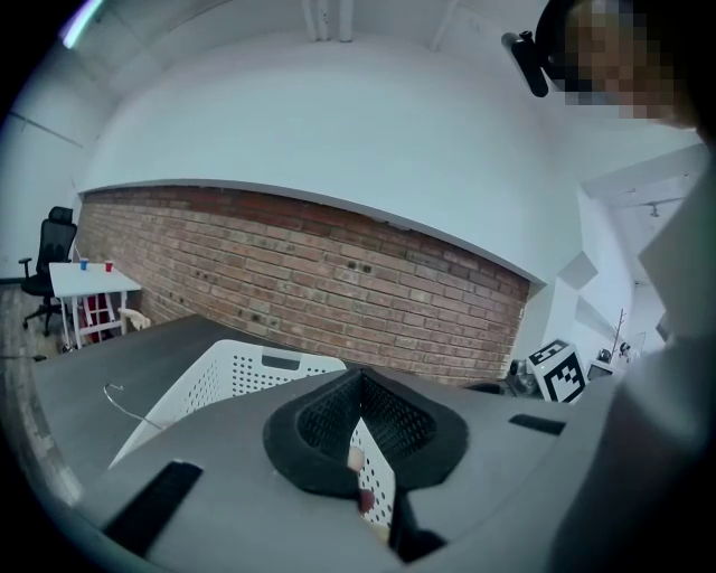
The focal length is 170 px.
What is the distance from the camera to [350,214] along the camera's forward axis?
74.0cm

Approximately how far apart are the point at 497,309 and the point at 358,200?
95.8cm

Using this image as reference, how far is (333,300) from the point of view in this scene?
0.758 metres

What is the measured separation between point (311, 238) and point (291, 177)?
0.275m

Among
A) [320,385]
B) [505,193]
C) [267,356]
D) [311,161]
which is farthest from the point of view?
[505,193]

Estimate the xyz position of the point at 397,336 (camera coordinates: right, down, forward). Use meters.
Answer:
(0.184, 0.245, 0.789)

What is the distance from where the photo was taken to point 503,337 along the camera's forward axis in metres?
0.843

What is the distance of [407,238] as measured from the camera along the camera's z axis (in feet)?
2.513

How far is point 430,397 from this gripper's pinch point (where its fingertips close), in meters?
0.050

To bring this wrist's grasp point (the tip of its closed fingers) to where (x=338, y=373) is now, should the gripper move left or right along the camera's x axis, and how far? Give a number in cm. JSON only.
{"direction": "left", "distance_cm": 2.2}

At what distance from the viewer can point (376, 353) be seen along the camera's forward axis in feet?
2.577

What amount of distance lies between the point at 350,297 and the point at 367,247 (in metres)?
0.236

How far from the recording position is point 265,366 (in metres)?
0.300

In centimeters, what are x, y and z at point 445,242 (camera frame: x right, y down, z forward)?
(43.1, -21.8, 78.0)

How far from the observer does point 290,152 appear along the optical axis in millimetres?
574

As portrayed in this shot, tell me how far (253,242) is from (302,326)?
18.28 inches

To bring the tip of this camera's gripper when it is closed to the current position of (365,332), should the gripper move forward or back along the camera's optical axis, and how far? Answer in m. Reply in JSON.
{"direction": "forward", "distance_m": 0.666}

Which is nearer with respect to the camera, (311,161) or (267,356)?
(267,356)

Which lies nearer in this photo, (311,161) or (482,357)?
(311,161)

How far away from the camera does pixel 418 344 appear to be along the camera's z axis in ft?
2.624

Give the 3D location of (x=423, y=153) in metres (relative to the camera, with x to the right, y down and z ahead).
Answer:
(0.281, -0.583, 0.609)

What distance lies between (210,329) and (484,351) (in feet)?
4.815

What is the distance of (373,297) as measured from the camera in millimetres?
769

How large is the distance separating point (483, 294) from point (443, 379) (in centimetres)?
52.7

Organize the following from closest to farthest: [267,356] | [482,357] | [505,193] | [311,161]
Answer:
[267,356]
[311,161]
[505,193]
[482,357]

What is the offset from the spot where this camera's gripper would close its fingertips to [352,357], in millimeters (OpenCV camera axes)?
(-40, 293, 668)

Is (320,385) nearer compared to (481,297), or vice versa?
(320,385)
